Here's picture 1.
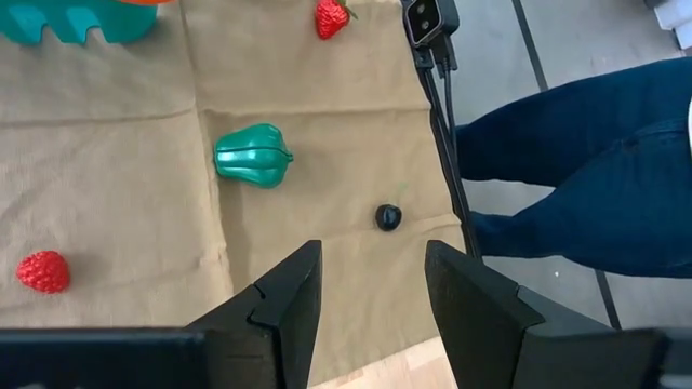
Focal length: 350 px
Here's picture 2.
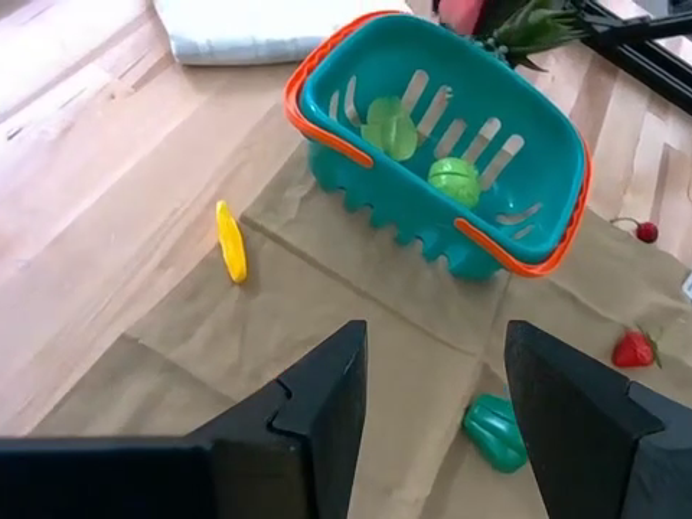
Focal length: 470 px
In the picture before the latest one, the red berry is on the left.
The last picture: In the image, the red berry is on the right.
